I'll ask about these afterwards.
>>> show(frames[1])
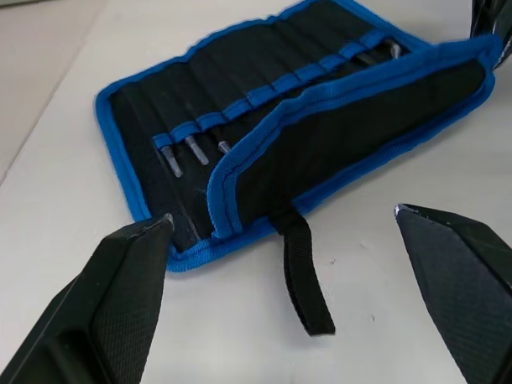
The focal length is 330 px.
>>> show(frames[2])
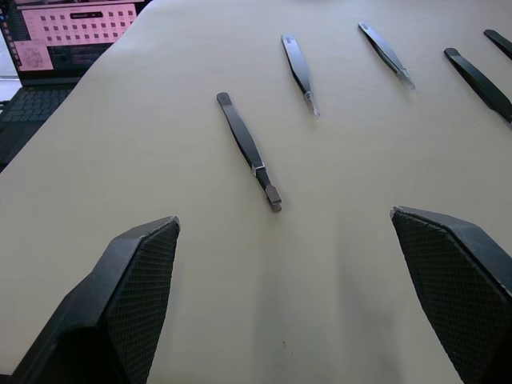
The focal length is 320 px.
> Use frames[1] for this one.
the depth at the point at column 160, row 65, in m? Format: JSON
{"estimate_m": 0.236}
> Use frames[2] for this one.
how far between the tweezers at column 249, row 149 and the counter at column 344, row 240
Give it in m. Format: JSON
{"estimate_m": 0.077}
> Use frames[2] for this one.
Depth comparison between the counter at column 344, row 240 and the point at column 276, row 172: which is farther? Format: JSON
{"estimate": "point at column 276, row 172"}
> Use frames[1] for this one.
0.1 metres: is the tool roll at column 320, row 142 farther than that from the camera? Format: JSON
{"estimate": true}
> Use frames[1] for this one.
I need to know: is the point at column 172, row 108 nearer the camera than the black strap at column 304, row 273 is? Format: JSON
{"estimate": false}
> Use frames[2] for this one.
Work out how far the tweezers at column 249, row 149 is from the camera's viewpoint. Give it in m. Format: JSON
{"estimate_m": 0.183}
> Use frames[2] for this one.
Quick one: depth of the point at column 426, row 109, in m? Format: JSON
{"estimate_m": 0.208}
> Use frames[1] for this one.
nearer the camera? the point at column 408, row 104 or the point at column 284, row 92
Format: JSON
{"estimate": "point at column 408, row 104"}
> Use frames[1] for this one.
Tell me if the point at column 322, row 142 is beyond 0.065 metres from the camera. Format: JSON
{"estimate": true}
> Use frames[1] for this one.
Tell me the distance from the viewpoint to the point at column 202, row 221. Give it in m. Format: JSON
{"estimate_m": 0.164}
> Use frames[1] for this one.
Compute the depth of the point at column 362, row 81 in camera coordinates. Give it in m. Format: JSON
{"estimate_m": 0.148}
